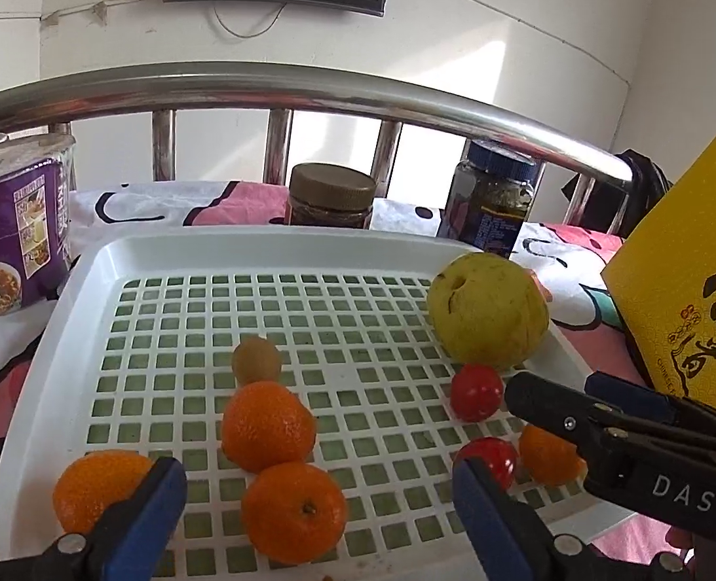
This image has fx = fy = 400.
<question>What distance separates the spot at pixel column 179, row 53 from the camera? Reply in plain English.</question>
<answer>That's 1.145m.</answer>
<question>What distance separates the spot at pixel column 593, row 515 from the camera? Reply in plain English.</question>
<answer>That's 0.134m.</answer>
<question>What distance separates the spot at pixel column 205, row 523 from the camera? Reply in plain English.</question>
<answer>That's 0.127m.</answer>
